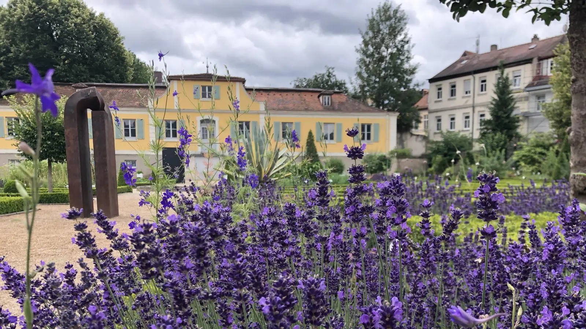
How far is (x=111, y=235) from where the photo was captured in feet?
5.17

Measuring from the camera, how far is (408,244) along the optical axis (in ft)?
8.22

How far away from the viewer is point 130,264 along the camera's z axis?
1812 millimetres

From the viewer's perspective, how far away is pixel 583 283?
2.21 meters

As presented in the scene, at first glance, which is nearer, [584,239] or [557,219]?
[584,239]

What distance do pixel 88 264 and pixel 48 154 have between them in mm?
10049

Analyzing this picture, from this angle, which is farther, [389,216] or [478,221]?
[478,221]

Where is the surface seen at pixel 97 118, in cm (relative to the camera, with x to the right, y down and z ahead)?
(-364, -86, 682)

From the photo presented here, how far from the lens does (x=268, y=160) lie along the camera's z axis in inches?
373

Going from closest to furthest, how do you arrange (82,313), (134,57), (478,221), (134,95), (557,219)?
(82,313), (557,219), (478,221), (134,95), (134,57)

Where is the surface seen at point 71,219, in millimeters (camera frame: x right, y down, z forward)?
(-955, 236, 1581)

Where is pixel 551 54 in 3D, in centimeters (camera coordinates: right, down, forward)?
(1739, -742, 2469)

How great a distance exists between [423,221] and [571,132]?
2.74 m

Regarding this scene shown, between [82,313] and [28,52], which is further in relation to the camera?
[28,52]

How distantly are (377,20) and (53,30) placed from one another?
24366 millimetres

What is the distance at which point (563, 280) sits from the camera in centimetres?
167

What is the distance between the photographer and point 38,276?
4102 mm

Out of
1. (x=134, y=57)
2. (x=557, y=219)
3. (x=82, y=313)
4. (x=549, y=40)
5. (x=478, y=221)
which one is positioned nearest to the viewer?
(x=82, y=313)

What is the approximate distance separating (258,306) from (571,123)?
371cm

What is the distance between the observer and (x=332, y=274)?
2047 millimetres

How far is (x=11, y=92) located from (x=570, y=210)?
2.75 meters

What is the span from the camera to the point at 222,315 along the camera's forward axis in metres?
1.43

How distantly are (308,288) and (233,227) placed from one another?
82cm
